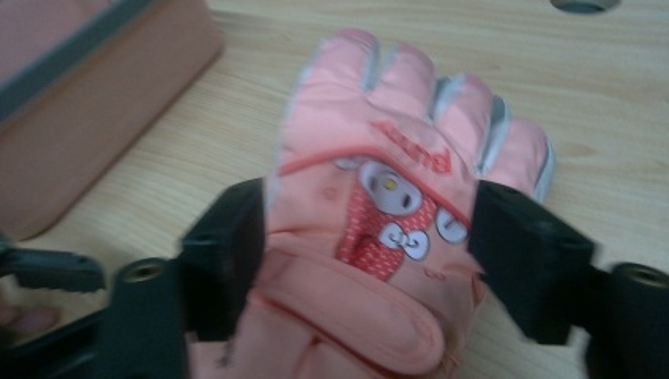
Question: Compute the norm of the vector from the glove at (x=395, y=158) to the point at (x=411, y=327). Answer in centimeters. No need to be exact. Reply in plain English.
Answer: The 3D distance between the glove at (x=395, y=158) and the point at (x=411, y=327) comes to 7cm.

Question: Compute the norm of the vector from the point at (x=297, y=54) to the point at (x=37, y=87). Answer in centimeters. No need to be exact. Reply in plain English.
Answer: The 3D distance between the point at (x=297, y=54) and the point at (x=37, y=87) comes to 19cm.

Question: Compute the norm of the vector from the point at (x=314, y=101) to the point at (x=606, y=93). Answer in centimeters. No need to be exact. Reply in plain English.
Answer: The 3D distance between the point at (x=314, y=101) and the point at (x=606, y=93) comes to 20cm.

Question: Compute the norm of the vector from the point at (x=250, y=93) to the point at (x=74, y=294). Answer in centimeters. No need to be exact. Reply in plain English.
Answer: The 3D distance between the point at (x=250, y=93) and the point at (x=74, y=294) comes to 19cm.

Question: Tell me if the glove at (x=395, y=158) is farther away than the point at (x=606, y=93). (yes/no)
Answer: no

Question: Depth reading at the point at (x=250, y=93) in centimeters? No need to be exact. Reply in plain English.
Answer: The point at (x=250, y=93) lies at roughly 29cm from the camera.

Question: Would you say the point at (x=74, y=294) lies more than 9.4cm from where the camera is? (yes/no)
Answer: yes

